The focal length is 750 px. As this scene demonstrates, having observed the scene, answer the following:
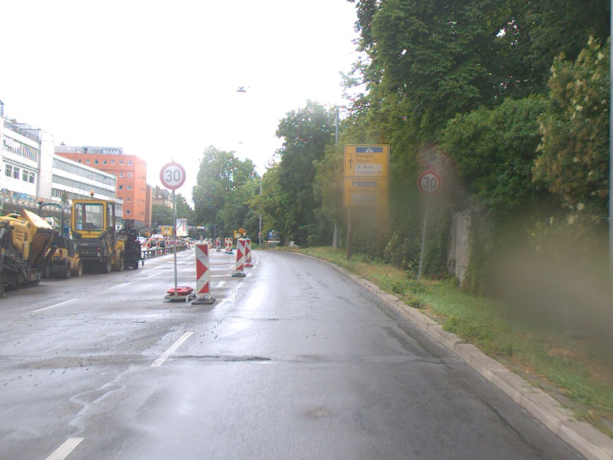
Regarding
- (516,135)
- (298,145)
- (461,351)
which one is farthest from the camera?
(298,145)

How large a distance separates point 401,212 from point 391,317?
2915cm

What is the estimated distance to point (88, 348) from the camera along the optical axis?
986 cm

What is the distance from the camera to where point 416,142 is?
3184cm

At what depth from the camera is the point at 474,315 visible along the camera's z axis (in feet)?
40.8

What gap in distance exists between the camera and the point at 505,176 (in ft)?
55.2

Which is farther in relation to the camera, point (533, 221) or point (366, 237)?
point (366, 237)

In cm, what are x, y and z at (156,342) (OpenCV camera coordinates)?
(-205, 147, 1041)

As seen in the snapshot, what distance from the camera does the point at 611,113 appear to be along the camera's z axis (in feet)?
43.4

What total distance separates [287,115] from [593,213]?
5871 centimetres

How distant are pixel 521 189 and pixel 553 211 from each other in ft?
2.93

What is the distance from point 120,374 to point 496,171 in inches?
455

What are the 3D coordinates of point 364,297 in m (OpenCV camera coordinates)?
(1.38, 1.53, 17.79)

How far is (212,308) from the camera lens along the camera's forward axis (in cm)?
1640

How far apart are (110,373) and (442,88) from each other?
2018 cm

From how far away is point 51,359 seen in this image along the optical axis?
9.12 metres

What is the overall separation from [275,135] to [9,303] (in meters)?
56.4

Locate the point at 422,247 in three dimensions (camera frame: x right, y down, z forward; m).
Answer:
(4.46, 0.66, 28.92)

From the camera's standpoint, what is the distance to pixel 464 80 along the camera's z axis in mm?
25912

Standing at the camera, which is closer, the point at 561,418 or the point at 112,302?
the point at 561,418

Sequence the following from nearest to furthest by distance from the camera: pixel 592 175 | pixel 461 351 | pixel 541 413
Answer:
1. pixel 541 413
2. pixel 461 351
3. pixel 592 175

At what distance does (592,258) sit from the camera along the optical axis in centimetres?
1363
